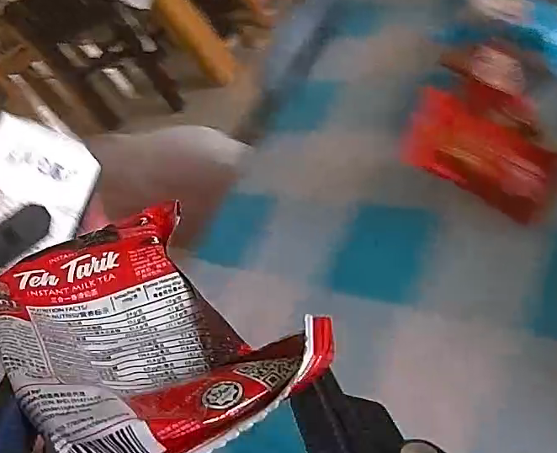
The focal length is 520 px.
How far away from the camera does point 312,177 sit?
0.334 meters

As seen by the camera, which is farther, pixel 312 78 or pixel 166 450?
pixel 312 78

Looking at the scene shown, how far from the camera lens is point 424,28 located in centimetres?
37.7

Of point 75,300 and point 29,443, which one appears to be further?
point 75,300

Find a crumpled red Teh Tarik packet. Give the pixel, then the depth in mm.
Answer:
(113,349), 112 mm

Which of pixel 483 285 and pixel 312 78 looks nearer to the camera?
pixel 483 285

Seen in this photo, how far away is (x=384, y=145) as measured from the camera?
31.9 cm

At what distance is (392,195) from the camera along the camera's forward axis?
0.954ft

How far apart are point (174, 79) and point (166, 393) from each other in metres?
1.693

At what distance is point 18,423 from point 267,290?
208 mm

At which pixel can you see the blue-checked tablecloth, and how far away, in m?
(381,299), 0.252 m

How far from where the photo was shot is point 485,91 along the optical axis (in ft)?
0.865

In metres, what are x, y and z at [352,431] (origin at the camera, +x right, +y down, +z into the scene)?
(0.015, 0.037, 0.089)

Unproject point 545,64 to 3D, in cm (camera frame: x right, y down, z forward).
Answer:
(15.6, -8.9, 25.8)

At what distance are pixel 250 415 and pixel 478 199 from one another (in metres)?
0.203

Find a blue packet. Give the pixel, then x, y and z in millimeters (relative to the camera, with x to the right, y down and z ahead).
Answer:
(532, 24), at (158, -117, 269)

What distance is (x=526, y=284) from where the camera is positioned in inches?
8.56

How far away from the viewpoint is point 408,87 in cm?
34.2

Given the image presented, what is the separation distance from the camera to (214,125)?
1.378 m

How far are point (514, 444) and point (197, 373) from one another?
0.462 ft
